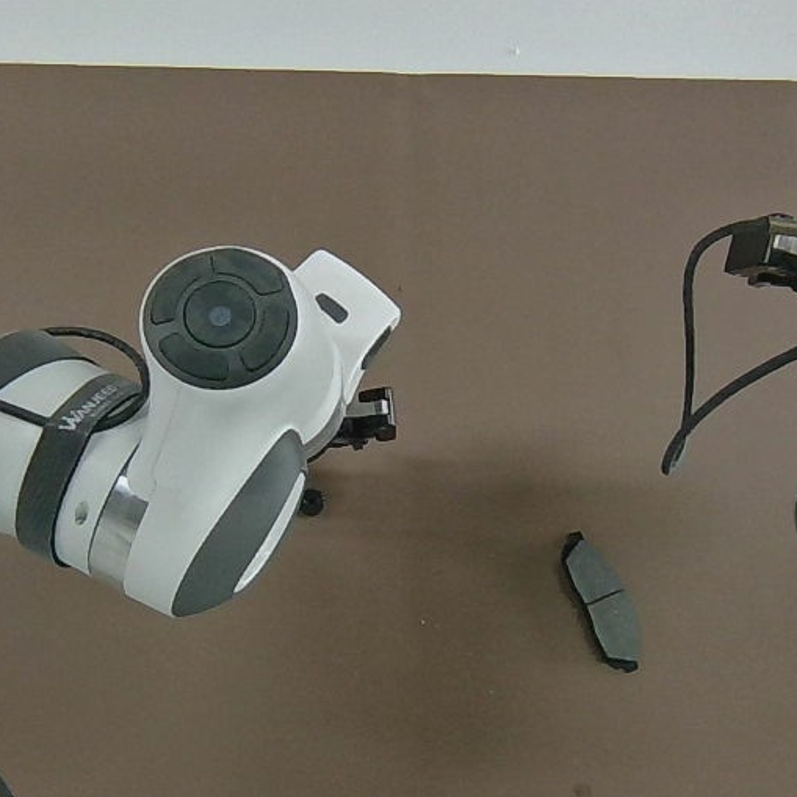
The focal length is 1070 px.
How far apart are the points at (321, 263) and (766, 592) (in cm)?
46.9
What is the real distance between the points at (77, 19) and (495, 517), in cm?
56.6
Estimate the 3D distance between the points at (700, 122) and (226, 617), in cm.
58.5
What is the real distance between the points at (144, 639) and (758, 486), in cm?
51.6
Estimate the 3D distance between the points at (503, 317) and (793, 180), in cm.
28.0
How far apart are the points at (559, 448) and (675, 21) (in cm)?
39.7
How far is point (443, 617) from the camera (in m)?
0.861
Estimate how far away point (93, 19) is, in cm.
93.6
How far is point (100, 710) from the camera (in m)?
0.855
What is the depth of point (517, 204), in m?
0.922
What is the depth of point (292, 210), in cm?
91.6
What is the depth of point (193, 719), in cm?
85.5
